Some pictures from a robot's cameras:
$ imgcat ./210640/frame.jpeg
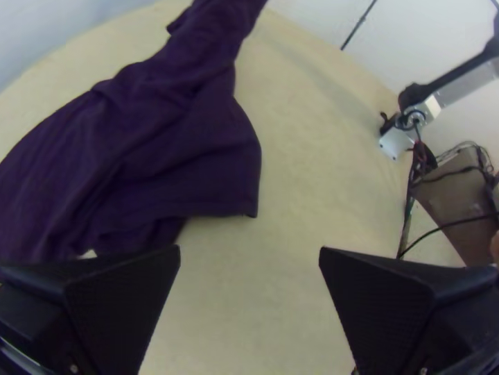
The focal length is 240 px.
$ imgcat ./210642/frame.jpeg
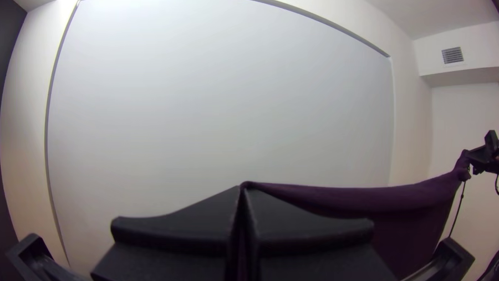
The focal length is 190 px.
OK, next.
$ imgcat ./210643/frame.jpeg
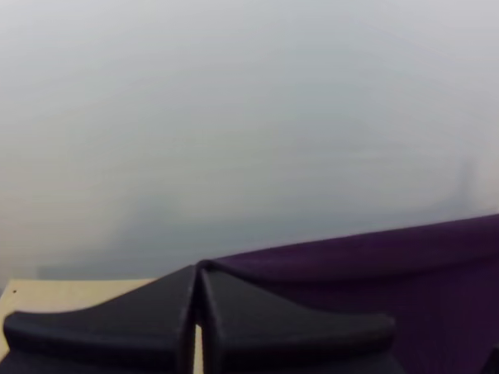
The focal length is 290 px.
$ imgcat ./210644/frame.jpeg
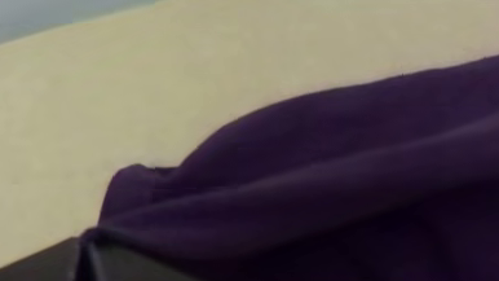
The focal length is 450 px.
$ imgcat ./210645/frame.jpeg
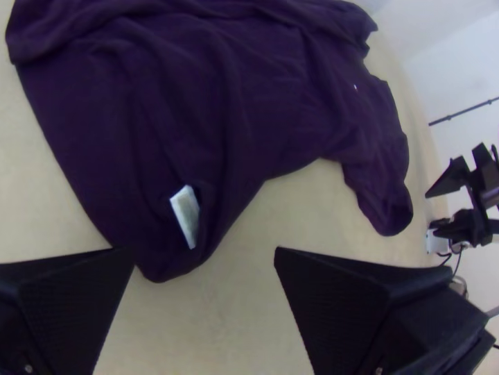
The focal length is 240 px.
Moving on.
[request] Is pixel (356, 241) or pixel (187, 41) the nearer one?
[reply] Pixel (187, 41).
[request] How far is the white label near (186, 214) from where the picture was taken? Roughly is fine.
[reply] About 17 cm.
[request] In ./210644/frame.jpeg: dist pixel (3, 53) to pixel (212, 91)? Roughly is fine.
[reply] About 16 cm.
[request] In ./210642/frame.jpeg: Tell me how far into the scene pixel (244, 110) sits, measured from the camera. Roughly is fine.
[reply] About 52 cm.
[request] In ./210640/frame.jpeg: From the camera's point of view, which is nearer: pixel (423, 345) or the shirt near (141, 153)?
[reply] Pixel (423, 345).
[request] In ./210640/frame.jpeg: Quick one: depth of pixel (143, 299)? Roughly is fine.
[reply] About 7 cm.
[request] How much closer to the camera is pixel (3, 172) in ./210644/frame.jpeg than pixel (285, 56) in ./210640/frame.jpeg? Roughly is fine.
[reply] 26 cm.
